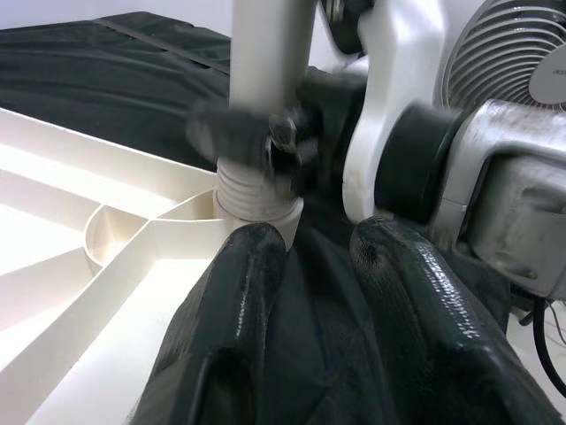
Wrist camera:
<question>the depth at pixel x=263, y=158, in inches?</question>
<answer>Pixel x=263, y=158 sits about 5.3 inches away.</answer>
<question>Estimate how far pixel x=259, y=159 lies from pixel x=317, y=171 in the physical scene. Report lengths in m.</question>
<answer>Approximately 0.023 metres.</answer>
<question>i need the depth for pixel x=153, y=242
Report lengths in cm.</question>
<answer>It's roughly 19.4 centimetres from the lens.</answer>
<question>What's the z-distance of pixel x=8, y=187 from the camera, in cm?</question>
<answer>That's 22.0 centimetres.</answer>
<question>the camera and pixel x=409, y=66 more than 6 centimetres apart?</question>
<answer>yes</answer>
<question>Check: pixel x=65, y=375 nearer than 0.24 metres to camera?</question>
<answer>yes</answer>
